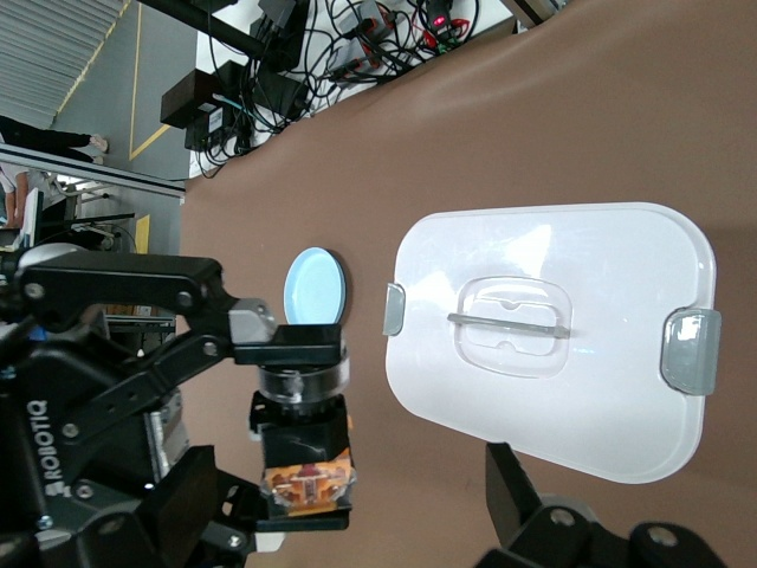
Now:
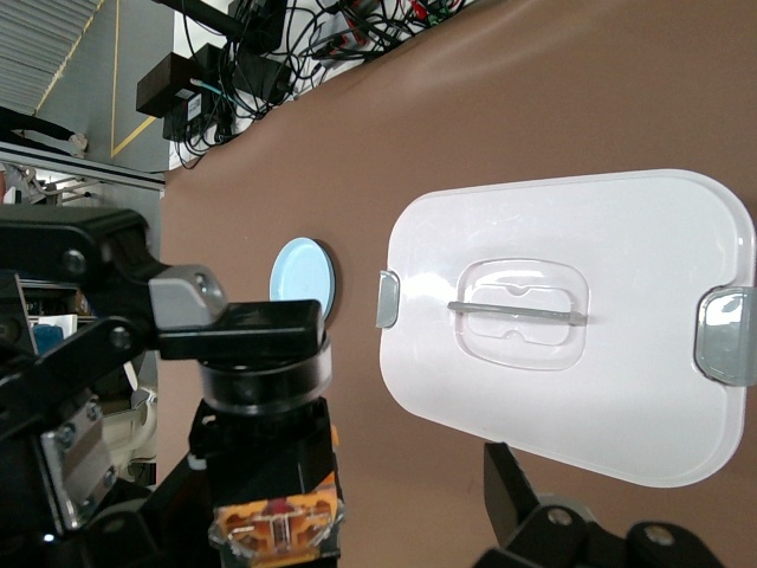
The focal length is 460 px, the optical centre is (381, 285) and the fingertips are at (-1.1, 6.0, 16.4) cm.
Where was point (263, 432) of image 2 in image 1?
[300, 416]
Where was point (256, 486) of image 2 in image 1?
[294, 455]
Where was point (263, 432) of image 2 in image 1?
[300, 416]
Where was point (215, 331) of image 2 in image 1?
[272, 346]
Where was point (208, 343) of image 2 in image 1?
[267, 354]
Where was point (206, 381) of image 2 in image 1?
[262, 379]
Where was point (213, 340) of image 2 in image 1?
[270, 352]
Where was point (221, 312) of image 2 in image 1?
[275, 332]
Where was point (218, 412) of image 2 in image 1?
[268, 401]
